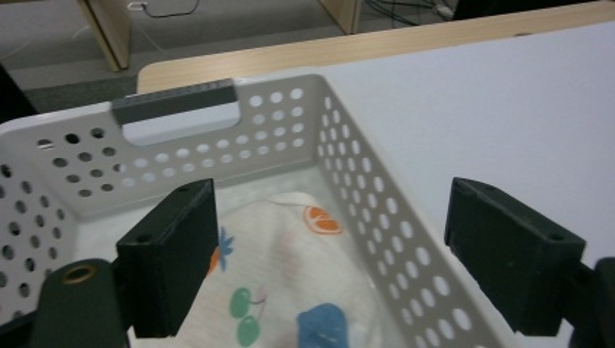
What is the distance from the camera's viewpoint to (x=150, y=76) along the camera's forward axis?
16.20 inches

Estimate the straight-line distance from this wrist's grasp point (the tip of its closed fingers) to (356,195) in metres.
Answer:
0.10

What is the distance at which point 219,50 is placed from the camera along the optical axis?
1.75m

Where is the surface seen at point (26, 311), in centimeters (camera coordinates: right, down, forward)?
(-14.8, 7.2, 16.5)

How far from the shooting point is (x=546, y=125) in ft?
1.08

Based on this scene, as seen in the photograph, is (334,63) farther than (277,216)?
Yes

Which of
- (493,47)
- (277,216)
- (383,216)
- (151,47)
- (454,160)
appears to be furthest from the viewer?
(151,47)

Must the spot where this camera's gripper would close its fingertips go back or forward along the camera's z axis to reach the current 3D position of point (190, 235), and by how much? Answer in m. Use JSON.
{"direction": "back", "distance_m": 0.034}

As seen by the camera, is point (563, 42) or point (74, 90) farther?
point (74, 90)

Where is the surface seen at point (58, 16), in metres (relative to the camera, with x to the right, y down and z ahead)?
(-1.552, -0.985, 1.949)

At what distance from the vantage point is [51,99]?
1455mm

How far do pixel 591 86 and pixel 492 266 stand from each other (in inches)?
17.19

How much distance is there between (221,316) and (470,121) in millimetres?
298

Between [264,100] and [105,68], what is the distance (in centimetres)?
179.0

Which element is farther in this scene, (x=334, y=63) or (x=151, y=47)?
(x=151, y=47)

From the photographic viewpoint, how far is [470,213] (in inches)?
3.49

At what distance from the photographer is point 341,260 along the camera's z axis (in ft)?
0.61

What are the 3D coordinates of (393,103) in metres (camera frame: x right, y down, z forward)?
(0.094, -0.077, 0.342)

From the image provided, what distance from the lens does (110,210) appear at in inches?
9.43

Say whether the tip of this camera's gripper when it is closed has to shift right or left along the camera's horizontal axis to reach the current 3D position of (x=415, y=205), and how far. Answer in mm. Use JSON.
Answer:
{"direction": "right", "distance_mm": 43}

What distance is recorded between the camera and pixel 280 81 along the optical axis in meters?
0.22

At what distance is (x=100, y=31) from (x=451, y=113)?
5.579 feet

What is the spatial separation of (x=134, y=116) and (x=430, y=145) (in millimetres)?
251

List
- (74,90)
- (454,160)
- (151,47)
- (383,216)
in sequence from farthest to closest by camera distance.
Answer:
(151,47)
(74,90)
(454,160)
(383,216)

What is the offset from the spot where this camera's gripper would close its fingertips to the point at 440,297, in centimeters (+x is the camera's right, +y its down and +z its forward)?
(5.1, 4.9, 3.0)

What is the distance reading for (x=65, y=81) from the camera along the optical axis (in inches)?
60.64

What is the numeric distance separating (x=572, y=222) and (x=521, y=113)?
13.7 centimetres
